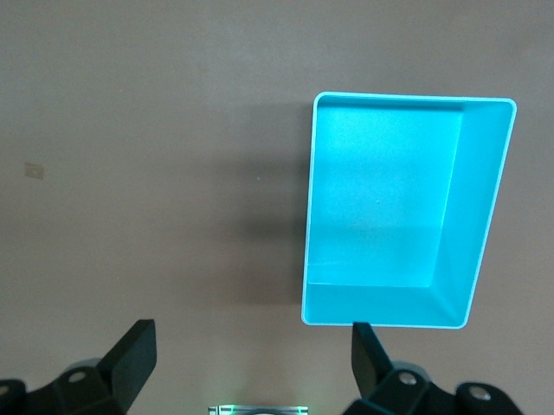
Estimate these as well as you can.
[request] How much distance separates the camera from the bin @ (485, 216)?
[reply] 438 mm.
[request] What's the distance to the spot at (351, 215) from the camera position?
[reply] 538 mm.
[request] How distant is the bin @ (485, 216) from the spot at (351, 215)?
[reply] 185 mm.
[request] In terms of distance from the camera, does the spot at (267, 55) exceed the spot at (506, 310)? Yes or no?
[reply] No.
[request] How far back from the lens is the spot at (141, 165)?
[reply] 516 mm.
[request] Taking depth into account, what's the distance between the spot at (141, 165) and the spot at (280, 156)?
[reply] 216 mm.
